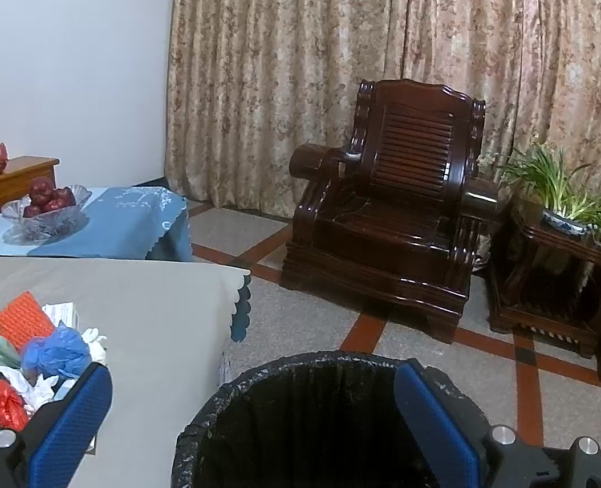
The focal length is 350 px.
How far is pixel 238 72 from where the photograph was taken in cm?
219.0

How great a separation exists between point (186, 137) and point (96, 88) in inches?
32.74

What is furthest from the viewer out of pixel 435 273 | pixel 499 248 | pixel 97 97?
pixel 97 97

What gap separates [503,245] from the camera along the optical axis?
1.673 m

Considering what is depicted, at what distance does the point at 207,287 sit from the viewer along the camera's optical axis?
0.605 m

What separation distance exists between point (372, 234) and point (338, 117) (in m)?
1.028

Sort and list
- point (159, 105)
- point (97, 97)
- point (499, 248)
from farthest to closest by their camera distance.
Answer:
point (159, 105)
point (97, 97)
point (499, 248)

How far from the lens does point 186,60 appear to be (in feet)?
7.584

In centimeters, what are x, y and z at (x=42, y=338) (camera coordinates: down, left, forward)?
(10.7, 29.3, 31.1)

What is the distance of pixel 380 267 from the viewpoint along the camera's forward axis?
53.18 inches

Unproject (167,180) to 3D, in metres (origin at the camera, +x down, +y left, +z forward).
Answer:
(-0.534, 1.079, 2.700)

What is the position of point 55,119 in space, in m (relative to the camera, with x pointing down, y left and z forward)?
(-0.781, 1.432, 1.623)

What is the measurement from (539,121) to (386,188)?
38.16 inches

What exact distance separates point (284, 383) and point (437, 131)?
5.453ft

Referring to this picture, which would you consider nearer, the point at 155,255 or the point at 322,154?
the point at 155,255

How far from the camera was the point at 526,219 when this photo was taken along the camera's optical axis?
1288 mm

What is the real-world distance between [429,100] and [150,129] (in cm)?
197.6

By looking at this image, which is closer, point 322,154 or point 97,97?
point 322,154

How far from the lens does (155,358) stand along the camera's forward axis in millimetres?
423

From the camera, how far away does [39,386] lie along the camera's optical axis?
274mm

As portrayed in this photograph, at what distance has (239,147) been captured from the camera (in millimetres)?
2379

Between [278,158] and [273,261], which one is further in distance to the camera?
[278,158]

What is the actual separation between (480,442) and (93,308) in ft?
1.919
